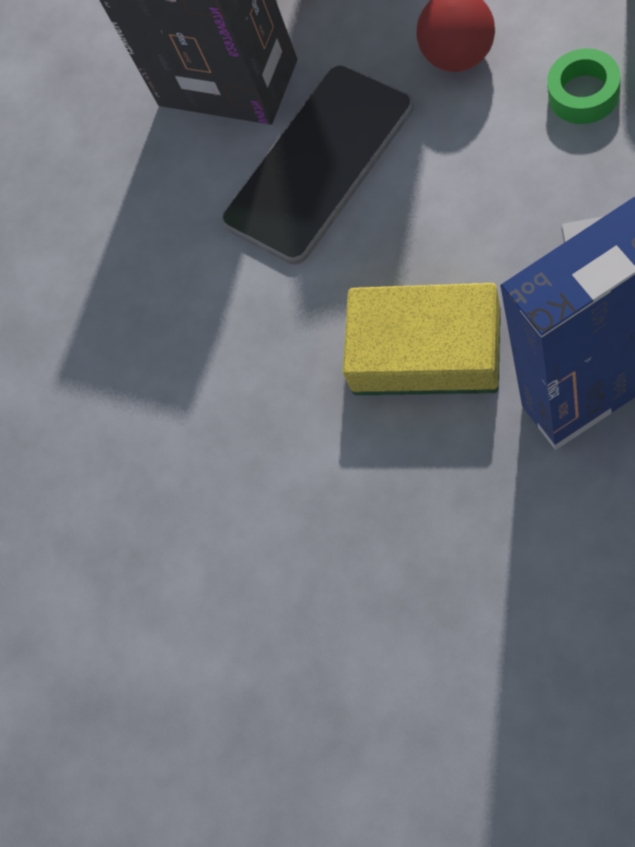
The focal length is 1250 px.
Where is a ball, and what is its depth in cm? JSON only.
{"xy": [455, 33], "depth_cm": 87.6}
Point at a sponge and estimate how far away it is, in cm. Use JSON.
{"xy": [422, 340], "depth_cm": 81.0}
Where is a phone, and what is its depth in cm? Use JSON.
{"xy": [317, 164], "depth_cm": 91.1}
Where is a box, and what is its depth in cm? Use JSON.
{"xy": [576, 327], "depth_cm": 66.1}
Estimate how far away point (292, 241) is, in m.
0.892
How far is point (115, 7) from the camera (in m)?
0.861
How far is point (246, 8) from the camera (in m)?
0.856
